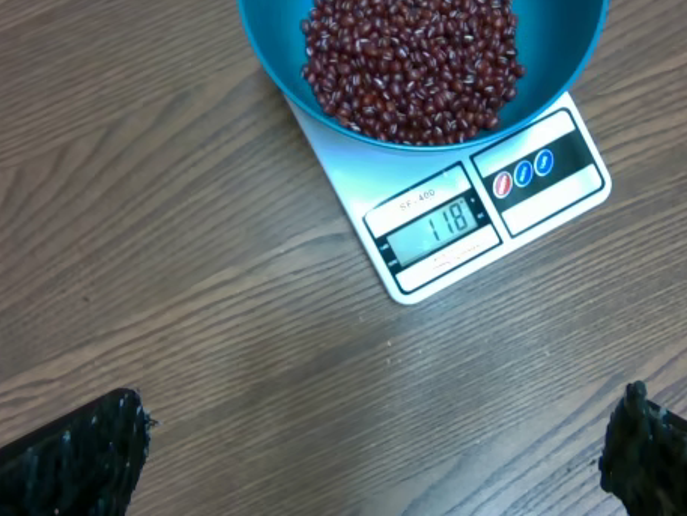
Prompt: Find the left/right offset of the scale located at column 481, row 217 relative to the tips of the gripper.
Response: 5.8 centimeters right

Prompt: Find the left/right offset of the bowl located at column 571, row 36 relative to the tips of the gripper.
Response: 9.2 centimeters right

Prompt: Compute the distance along the gripper's forward axis from the finger tips to the scale located at column 481, row 217.
Response: 19.9 centimeters

Prompt: How far forward until the jaws are level with the bowl located at column 571, row 36?
Response: 19.1 centimeters

